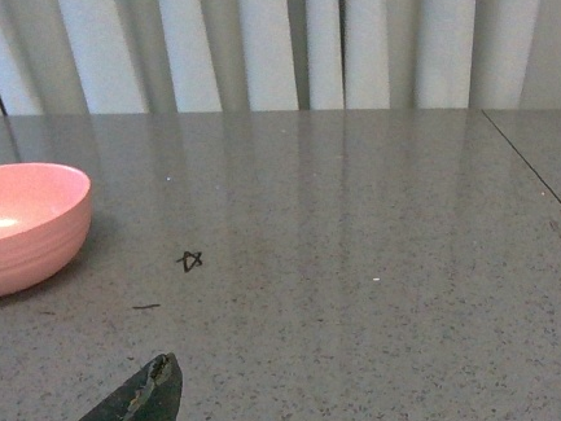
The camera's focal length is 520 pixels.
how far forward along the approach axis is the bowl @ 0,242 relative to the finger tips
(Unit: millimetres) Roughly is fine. approximately 178 mm
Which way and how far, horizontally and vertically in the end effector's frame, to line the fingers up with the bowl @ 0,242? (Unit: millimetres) 197 mm left and 74 mm down
